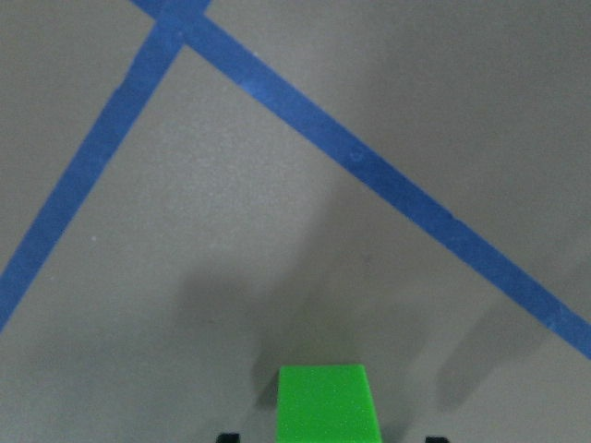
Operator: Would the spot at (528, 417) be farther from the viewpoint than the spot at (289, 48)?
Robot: yes
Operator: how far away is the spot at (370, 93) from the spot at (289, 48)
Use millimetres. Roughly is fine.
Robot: roughly 32mm
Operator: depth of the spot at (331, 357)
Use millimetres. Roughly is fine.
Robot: 173mm, roughly.
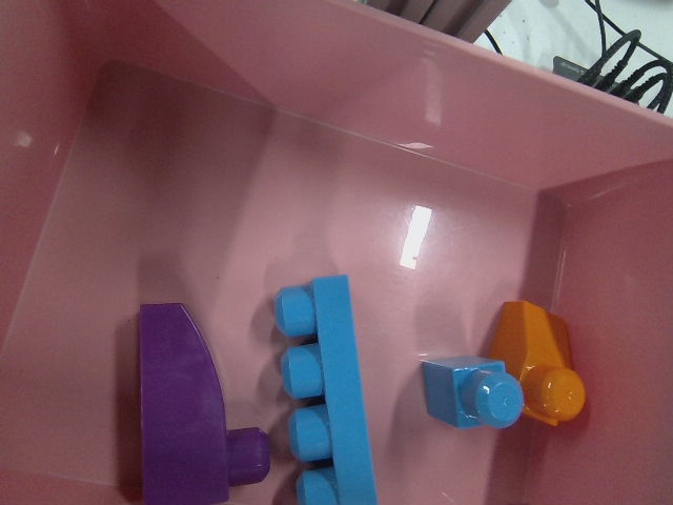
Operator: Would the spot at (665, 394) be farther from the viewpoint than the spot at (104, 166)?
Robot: no
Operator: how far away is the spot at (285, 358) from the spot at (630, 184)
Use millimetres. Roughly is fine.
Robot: roughly 217mm
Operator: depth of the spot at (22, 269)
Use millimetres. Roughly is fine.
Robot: 243mm, roughly.
